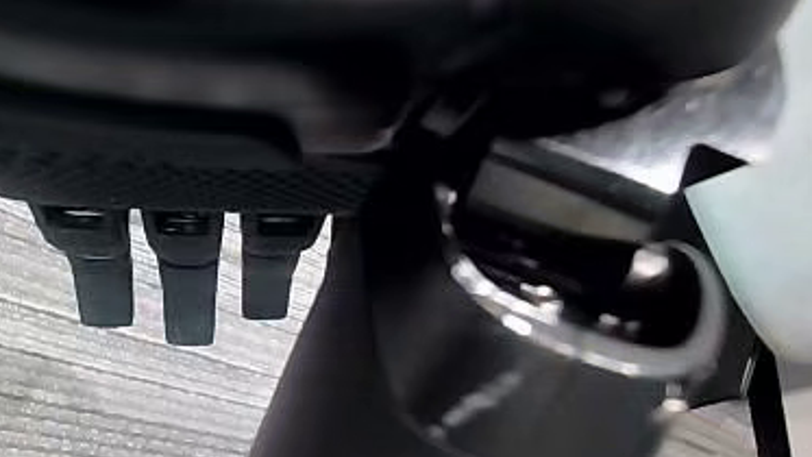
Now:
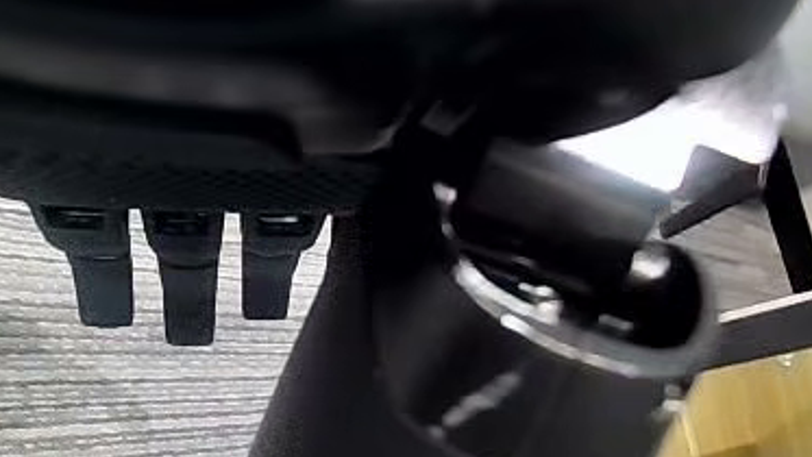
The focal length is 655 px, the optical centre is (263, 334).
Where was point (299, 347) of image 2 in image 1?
on the gripper
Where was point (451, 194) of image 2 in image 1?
on the gripper
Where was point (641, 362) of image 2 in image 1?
on the gripper
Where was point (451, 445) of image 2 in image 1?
on the gripper
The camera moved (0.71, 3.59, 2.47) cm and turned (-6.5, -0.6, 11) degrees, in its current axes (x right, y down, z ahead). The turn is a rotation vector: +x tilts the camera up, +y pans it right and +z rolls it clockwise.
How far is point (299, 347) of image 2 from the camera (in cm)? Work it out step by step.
Match in image 1: it moves with the camera, so can't triangulate
Depth ≈ 7.3 cm
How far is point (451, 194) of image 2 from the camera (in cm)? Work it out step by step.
Match in image 1: it moves with the camera, so can't triangulate
Depth ≈ 6.0 cm
